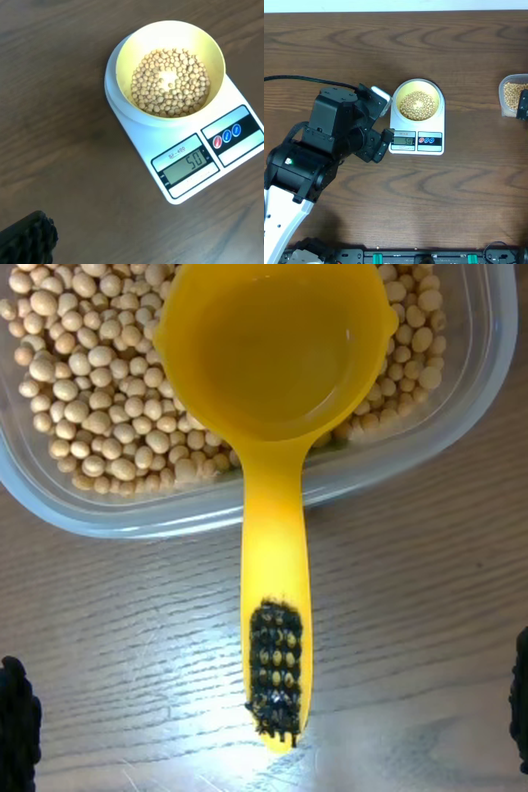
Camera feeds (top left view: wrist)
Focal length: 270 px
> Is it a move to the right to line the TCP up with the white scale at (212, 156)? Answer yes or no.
yes
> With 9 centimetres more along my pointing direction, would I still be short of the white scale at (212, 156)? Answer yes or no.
yes
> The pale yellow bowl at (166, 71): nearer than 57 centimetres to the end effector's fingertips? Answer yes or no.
yes
